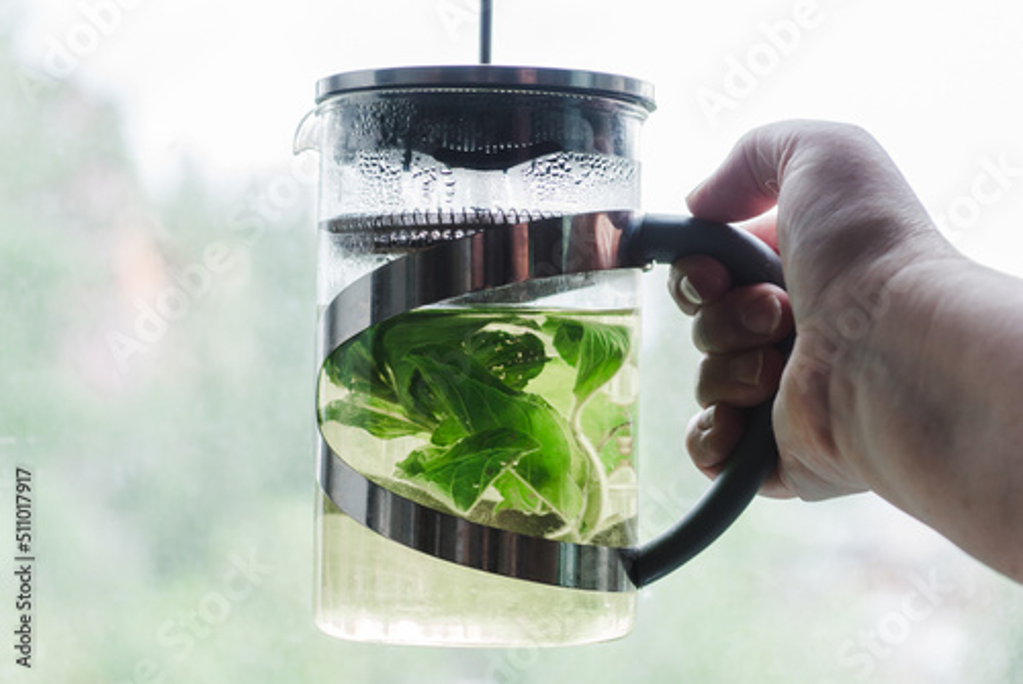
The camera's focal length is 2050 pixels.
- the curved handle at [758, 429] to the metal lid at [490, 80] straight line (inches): 6
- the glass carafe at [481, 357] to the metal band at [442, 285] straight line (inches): 1
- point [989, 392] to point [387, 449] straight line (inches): 7
